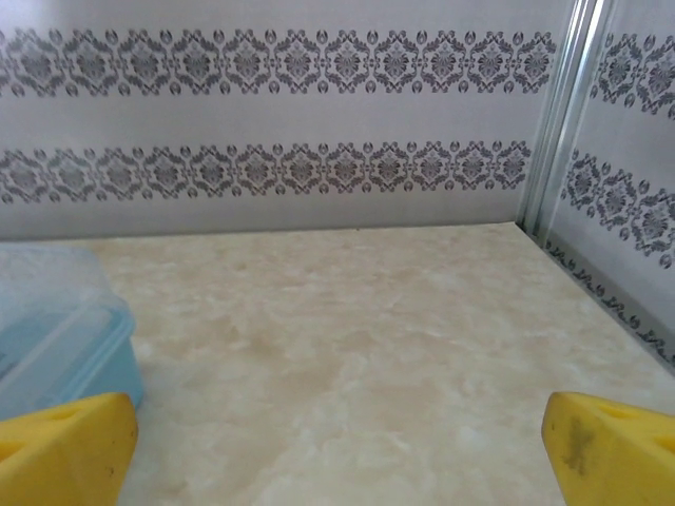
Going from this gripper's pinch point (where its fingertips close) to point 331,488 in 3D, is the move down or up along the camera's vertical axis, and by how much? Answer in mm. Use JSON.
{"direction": "down", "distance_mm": 108}

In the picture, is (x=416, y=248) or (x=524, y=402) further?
(x=416, y=248)

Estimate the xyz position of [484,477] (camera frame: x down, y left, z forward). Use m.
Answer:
(0.140, -0.094, 0.263)

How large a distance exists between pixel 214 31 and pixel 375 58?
0.623 feet

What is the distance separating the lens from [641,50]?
42.7 cm

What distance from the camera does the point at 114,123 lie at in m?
0.507

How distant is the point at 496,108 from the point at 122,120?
0.475 m

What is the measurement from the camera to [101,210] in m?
0.557

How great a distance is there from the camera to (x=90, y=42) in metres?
0.462

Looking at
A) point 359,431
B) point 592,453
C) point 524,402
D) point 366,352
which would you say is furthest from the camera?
point 366,352

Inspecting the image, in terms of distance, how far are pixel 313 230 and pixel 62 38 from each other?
1.215 ft

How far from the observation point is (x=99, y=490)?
0.265ft

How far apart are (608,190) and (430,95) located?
9.49 inches

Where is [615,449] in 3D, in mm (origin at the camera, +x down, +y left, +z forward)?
(33, -48, 71)

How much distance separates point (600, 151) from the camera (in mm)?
492

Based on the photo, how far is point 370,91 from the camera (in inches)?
20.44

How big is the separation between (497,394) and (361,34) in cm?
41.6

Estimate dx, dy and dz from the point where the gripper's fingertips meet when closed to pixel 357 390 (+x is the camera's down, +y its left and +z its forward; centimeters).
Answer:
(6.8, -1.4, 23.0)

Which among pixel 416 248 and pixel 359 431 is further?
pixel 416 248

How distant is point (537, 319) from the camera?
399 mm

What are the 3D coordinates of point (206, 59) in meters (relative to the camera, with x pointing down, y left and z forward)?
(-0.232, 0.154, 0.482)

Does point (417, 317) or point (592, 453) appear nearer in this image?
point (592, 453)

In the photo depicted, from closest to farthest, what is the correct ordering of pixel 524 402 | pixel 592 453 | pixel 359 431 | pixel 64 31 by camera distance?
pixel 592 453
pixel 359 431
pixel 524 402
pixel 64 31

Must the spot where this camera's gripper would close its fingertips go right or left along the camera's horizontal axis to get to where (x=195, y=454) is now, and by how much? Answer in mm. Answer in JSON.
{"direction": "left", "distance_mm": 95}

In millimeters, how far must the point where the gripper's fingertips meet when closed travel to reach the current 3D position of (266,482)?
201

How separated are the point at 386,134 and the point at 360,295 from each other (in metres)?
0.237

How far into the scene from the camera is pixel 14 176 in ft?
1.719
